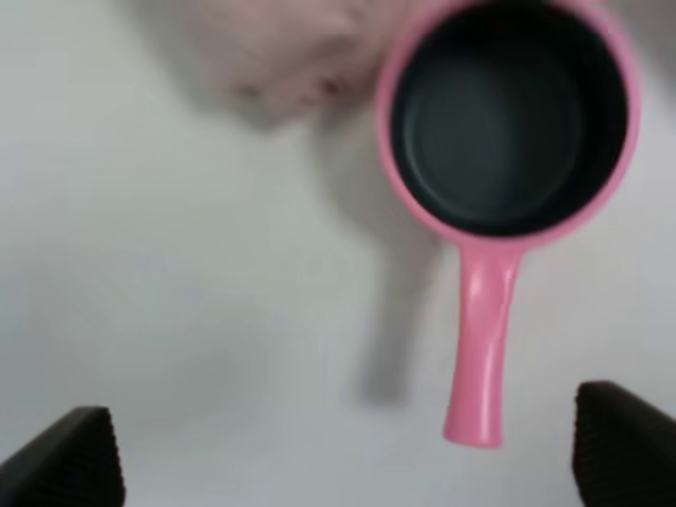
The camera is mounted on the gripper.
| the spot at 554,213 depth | 9 in |
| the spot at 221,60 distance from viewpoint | 8 in |
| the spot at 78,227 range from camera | 11 in |
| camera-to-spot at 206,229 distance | 11 in |
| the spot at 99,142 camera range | 11 in |
